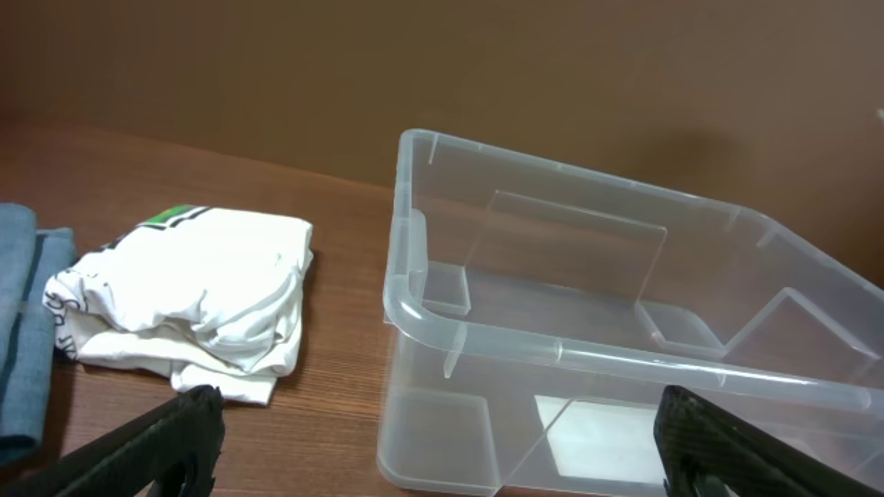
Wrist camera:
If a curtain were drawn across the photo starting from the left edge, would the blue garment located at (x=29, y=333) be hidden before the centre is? Yes
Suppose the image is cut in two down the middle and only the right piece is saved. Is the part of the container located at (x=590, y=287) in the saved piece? Yes
